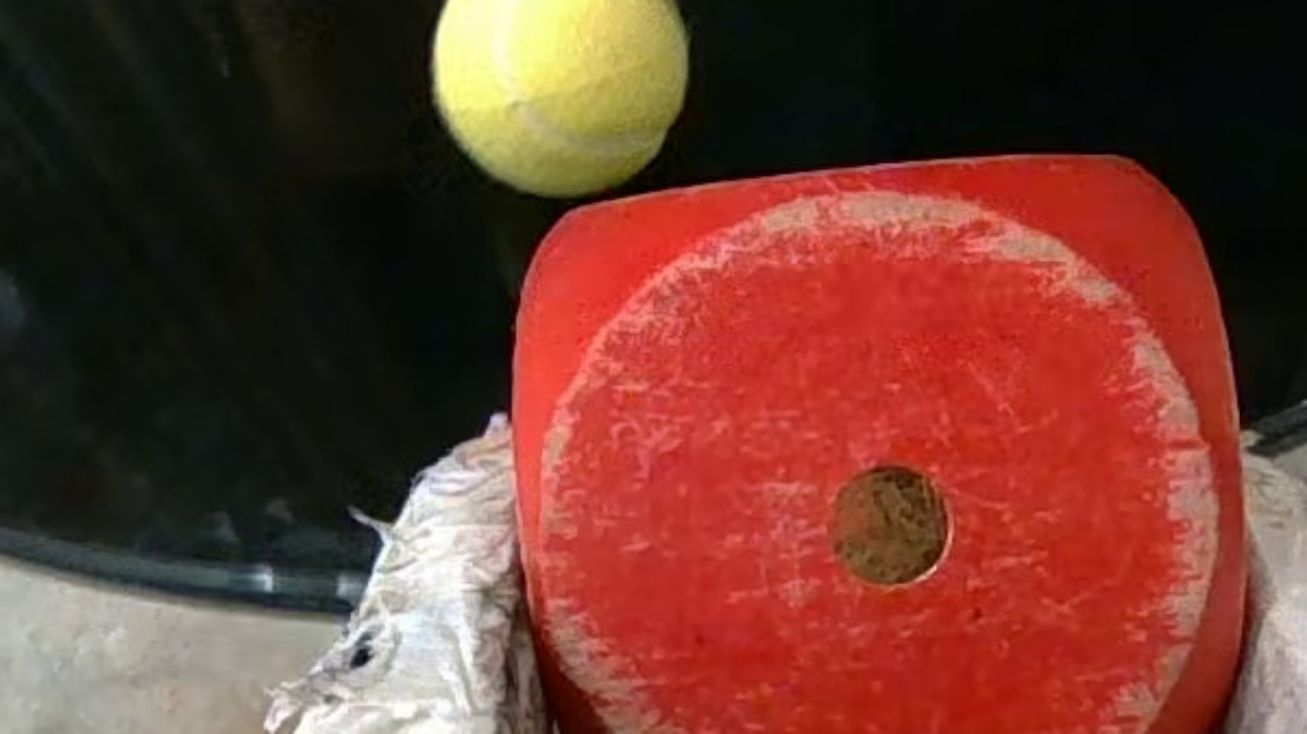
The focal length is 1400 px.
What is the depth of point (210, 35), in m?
0.439
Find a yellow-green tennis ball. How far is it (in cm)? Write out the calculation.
Location: (563, 22)
Edge pixels: (444, 4), (674, 119)
Size in pixels = √((674 - 444)² + (119 - 4)²) = 257 px
True size ≈ 6.4 cm
Distance from the camera = focal length · true size / size in pixels = 1400 · 6.4 / 257 = 34.9 cm
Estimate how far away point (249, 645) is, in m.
0.836
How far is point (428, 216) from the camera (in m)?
0.395
